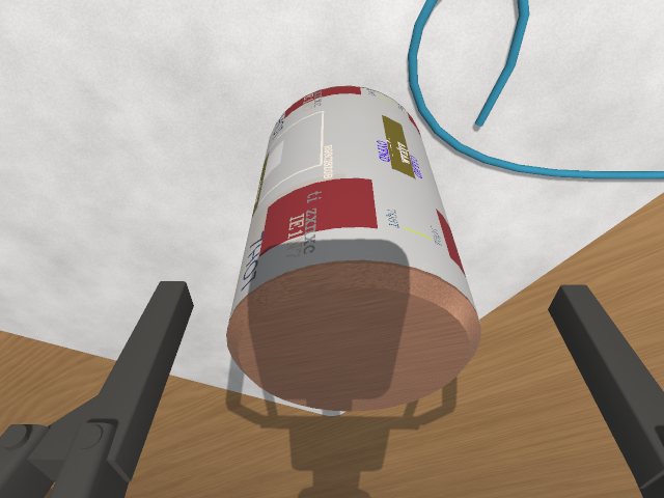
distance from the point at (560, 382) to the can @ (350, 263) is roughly 34.2 centimeters
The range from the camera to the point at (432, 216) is 12.0 centimeters.
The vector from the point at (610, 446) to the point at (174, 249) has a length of 51.1 centimeters.
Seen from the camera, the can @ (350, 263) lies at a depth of 9.5 centimeters.
